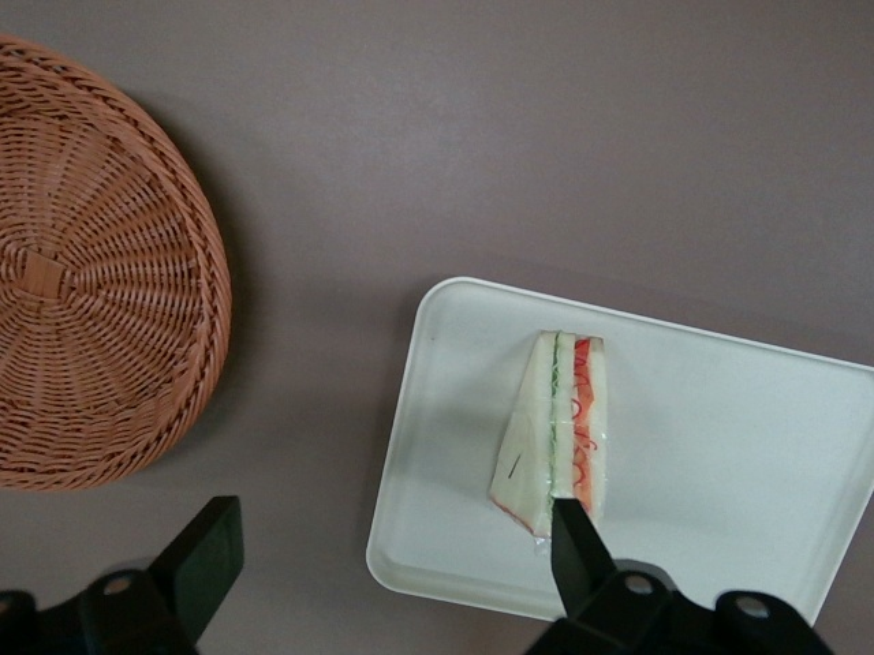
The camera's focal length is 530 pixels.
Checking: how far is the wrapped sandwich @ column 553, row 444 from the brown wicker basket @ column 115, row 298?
322 mm
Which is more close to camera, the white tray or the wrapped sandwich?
The wrapped sandwich
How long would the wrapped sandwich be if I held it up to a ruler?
145 mm
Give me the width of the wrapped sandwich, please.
75 mm
